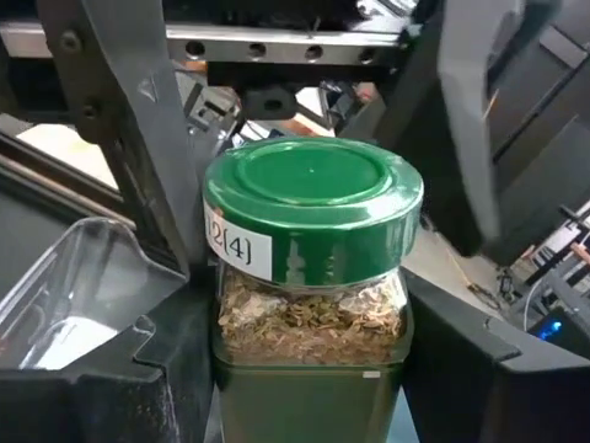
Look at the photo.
[INFO] viewer distance to point (392, 254): 72 millimetres
[INFO] point (165, 175) depth from viewpoint: 90 millimetres
[INFO] the green lid near (311, 209) depth: 69 millimetres
[INFO] point (524, 185) camera depth: 4274 millimetres
[INFO] Euclidean distance point (248, 170) to the green lid near (311, 209): 18 millimetres
[INFO] distance from point (464, 182) to point (589, 423): 71 millimetres
[INFO] farther item, point (229, 272) vs point (464, 182): point (464, 182)
